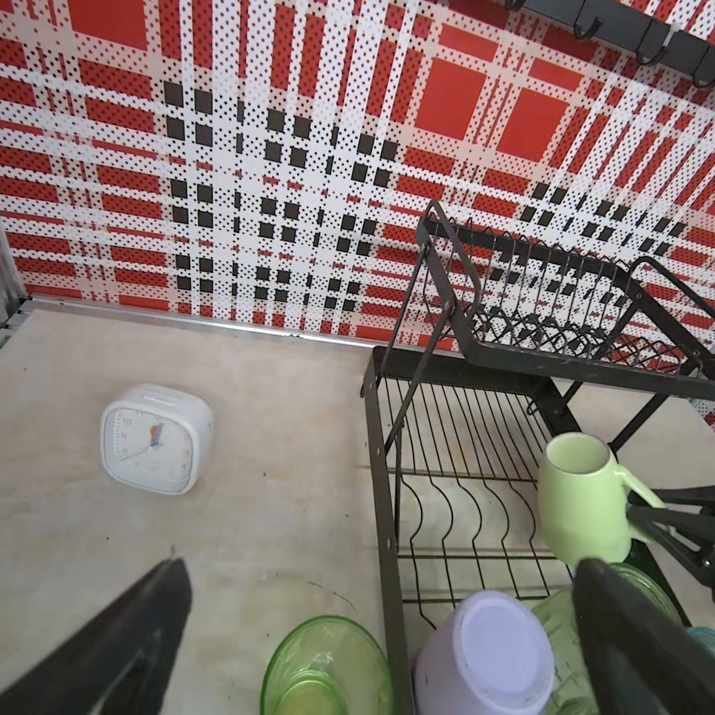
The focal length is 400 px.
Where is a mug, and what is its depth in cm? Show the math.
Position in the image: (583, 480)
Opposite edges: (542, 461), (630, 550)
Size in the image = √((630 − 542)² + (550 − 461)²) = 125 px
Actual size ≈ 11.0 cm
Depth = focal length × actual size / size in the image = 400 × 11.0 / 125 = 35.2 cm
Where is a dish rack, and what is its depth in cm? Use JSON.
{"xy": [472, 425], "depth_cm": 57.8}
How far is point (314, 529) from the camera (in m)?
0.415
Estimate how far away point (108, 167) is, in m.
0.482
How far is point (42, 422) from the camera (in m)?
0.419
